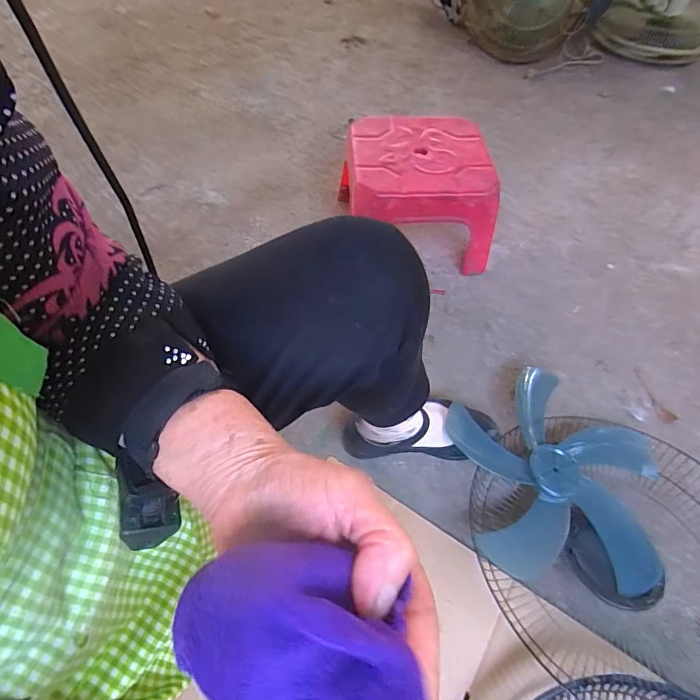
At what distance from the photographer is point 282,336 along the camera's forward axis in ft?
0.953

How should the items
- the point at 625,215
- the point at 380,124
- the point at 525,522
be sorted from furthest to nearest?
1. the point at 625,215
2. the point at 380,124
3. the point at 525,522

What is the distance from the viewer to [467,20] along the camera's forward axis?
1618mm

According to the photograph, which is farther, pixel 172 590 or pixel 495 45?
pixel 495 45

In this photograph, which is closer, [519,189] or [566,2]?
[519,189]

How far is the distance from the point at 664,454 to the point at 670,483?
4.3cm

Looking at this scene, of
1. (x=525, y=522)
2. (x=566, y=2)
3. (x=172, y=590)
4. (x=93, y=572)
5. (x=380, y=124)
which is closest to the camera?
(x=93, y=572)

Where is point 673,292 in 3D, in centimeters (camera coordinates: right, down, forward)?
(67.8, -12.1, 89.2)

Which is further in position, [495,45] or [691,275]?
[495,45]

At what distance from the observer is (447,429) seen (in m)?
0.661

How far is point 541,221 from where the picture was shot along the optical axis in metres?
1.016

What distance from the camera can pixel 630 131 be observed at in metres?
1.228

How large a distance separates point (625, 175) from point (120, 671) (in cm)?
140.7

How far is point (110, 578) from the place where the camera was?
0.289 m

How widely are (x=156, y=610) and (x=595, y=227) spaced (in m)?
1.118

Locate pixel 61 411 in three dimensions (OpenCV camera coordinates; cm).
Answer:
(-17.8, 3.8, 25.9)

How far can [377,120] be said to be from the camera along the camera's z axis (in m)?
0.900

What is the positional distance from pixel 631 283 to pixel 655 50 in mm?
1121

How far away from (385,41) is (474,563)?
1.867 meters

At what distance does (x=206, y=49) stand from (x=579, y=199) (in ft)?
4.674

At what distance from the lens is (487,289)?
887 millimetres

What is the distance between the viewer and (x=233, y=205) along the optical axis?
1.028 metres

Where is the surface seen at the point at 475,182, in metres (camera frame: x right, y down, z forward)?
(0.231, -0.309, 0.780)
